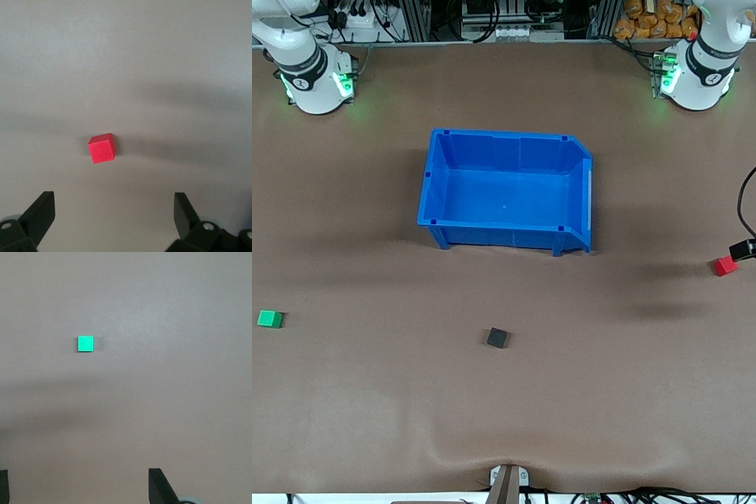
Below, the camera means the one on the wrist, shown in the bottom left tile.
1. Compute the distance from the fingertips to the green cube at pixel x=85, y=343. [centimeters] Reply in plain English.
The distance from the fingertips to the green cube at pixel x=85, y=343 is 43.1 cm.
